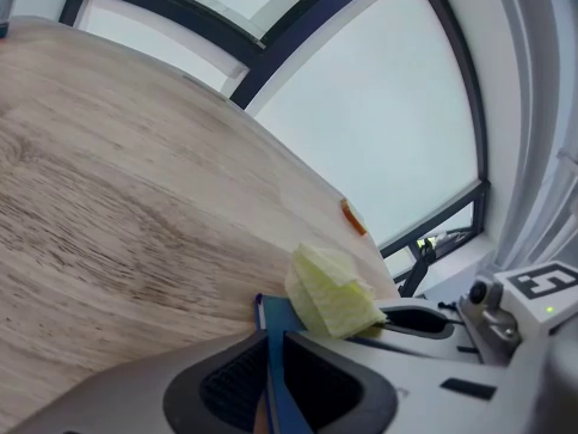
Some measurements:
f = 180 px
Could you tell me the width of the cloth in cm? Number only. 5.0
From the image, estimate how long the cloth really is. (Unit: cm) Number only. 7.3
